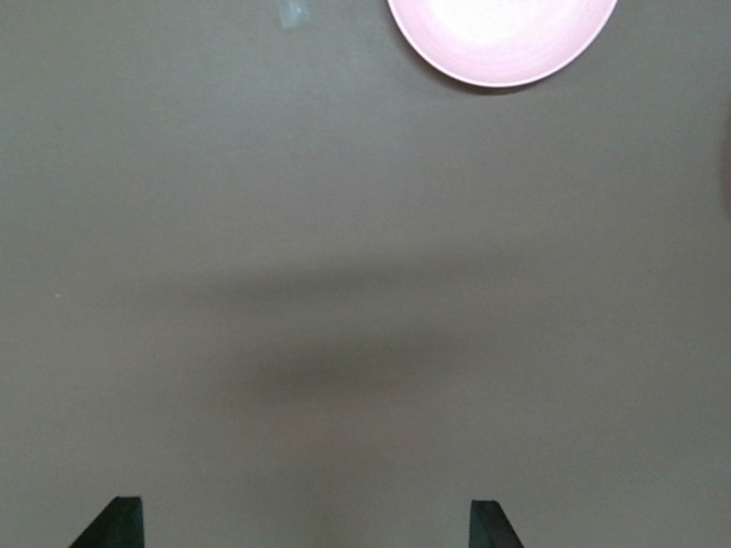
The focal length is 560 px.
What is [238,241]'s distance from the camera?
0.52 metres

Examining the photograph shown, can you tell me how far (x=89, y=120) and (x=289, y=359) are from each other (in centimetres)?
28.7

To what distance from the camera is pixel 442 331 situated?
54.7 cm

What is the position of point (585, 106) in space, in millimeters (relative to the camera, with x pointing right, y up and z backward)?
(196, 149, -507)

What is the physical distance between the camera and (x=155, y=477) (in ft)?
1.87

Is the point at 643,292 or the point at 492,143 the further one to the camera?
the point at 643,292

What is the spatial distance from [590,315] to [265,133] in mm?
355

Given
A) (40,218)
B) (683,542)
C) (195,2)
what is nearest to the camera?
(195,2)

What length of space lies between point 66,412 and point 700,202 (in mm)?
655

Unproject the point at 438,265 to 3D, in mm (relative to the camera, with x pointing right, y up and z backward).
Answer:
(69, 8, -533)

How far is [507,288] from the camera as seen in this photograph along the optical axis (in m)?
0.54

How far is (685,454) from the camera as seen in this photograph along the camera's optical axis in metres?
0.59

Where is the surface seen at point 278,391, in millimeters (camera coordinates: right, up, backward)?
(-89, -119, -554)

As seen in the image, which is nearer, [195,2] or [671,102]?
[195,2]

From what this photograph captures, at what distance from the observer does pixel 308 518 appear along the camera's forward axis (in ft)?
1.93

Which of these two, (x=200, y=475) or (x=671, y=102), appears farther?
(x=200, y=475)

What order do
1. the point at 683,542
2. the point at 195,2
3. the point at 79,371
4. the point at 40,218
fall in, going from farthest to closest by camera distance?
the point at 683,542
the point at 79,371
the point at 40,218
the point at 195,2

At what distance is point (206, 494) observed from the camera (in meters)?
0.58

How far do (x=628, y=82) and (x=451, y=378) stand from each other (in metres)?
0.32

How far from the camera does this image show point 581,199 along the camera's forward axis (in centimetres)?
52.5

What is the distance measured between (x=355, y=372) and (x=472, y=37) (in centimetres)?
32.4

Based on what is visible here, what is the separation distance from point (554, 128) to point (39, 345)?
53.5 centimetres

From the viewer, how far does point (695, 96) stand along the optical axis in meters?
0.51
